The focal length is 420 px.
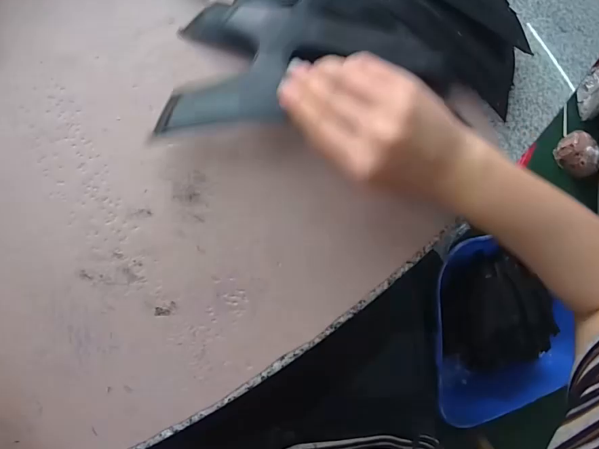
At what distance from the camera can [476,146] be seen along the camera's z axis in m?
0.268

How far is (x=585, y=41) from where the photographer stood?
0.426 meters

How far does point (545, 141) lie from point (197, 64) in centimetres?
130.3

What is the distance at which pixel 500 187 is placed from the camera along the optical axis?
280 mm

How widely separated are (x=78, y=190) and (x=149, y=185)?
6.2cm

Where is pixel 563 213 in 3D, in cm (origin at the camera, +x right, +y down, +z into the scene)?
(21.3, 0.0, 28.4)

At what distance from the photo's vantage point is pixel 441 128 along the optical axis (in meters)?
0.260

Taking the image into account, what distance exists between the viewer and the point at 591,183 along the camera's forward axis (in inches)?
48.05

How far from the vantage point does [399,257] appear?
0.356 metres

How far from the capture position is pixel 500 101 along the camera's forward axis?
1.189ft

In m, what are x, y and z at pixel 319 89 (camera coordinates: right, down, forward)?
(0.014, -0.089, 0.266)

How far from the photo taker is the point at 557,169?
1.224 m

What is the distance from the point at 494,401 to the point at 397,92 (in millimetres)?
1077

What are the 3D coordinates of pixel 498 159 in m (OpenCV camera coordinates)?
(0.145, -0.041, 0.274)

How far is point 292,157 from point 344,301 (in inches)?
5.00

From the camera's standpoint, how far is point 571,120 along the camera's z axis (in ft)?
4.183
